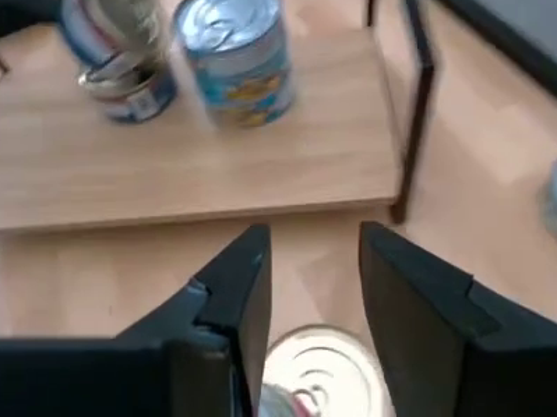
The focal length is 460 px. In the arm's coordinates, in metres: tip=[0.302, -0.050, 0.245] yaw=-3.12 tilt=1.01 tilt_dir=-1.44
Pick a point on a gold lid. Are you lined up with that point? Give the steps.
Gold lid: pixel (313, 368)
Where the gripper would land if lowered straight down: (348, 399)
Offset right in the image ≈ -0.021 m
Offset up in the image ≈ 0.018 m
Image right, in the arm's axes = (cos(yaw), sin(yaw)) = (cos(-3.12), sin(-3.12)) = (-1.000, -0.022)
Image up, in the arm's axes = (-sin(yaw), cos(yaw)) = (0.022, -1.000)
Move = offset right × image right + offset up × image up = -0.021 × (-1.000, -0.022) + 0.018 × (0.022, -1.000) = (0.021, -0.018) m
Target = tip + move = (0.302, -0.050) + (0.021, -0.018) = (0.323, -0.068) m
Distance to move = √(0.021² + (-0.018)²) = 0.028 m
Lined up (within 0.02 m)? 0.028 ≥ 0.02, so no
